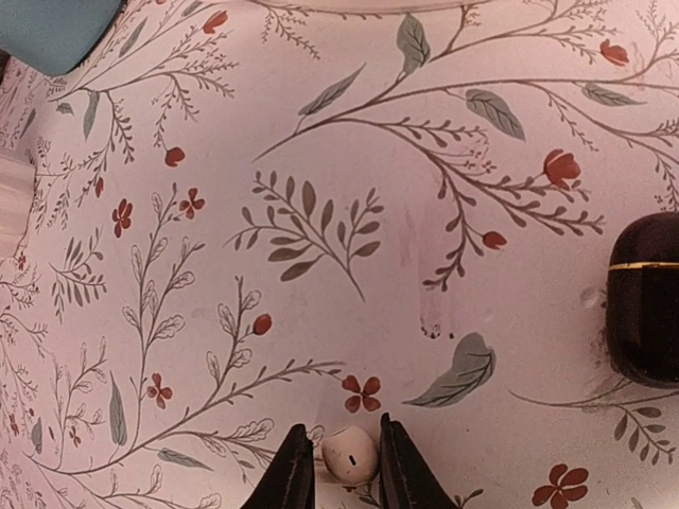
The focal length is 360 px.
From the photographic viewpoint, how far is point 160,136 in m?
0.144

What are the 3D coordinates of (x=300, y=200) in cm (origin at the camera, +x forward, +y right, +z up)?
(11.5, -1.3, 1.7)

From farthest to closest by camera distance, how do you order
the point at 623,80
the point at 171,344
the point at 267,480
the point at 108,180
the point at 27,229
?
the point at 27,229 > the point at 108,180 > the point at 171,344 > the point at 623,80 > the point at 267,480

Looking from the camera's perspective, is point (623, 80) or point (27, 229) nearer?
point (623, 80)

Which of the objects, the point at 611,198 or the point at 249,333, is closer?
the point at 611,198

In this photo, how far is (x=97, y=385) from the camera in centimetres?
13.8

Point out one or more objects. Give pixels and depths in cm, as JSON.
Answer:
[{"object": "single earbud", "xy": [349, 454], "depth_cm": 9.2}]

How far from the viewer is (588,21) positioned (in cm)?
9.0

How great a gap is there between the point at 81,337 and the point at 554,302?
0.200m

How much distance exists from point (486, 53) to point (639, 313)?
92 mm

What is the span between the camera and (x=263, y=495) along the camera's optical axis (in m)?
0.059

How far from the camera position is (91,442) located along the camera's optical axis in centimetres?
13.6

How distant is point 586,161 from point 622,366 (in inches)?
2.30

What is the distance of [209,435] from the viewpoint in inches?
4.49

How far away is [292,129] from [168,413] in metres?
0.117

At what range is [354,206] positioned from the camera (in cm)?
10.9

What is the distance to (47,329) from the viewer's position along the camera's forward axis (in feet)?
0.525

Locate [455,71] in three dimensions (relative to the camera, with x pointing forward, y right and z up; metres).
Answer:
(0.104, 0.038, 0.059)
